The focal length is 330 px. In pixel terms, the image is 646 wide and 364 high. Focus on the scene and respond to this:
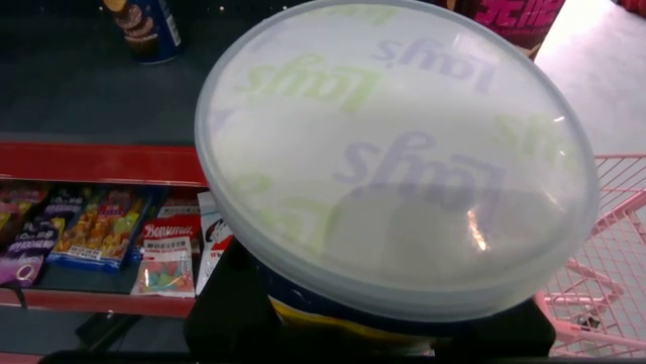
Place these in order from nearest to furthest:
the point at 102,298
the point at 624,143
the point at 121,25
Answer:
the point at 121,25, the point at 102,298, the point at 624,143

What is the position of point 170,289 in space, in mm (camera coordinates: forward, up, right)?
(650, -209, -297)

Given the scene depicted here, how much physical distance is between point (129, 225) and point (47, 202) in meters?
0.257

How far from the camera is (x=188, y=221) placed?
27.89 inches

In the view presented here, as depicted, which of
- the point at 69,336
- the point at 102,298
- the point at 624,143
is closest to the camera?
the point at 102,298

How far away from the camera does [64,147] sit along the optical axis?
32.1 cm

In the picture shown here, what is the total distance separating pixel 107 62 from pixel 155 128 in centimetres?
18.9

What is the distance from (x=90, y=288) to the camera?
2.168ft

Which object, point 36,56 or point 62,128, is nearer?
point 62,128

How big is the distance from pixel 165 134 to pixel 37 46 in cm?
33.5

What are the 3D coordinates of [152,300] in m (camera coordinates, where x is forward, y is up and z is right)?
(0.651, -0.232, -0.332)

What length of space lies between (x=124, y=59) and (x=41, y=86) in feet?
0.323

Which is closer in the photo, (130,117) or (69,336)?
(130,117)

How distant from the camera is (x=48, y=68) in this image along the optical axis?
42.7cm

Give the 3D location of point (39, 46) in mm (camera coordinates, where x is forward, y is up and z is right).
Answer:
(475, 200, -406)

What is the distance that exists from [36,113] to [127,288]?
0.423 metres

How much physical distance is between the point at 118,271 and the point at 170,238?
123 mm

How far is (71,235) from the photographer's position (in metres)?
0.708

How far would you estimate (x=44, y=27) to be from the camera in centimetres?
51.5

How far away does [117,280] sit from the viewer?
2.190 ft

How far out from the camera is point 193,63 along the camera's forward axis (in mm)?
423

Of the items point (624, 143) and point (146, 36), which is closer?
point (146, 36)

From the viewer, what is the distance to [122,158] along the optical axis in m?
0.318
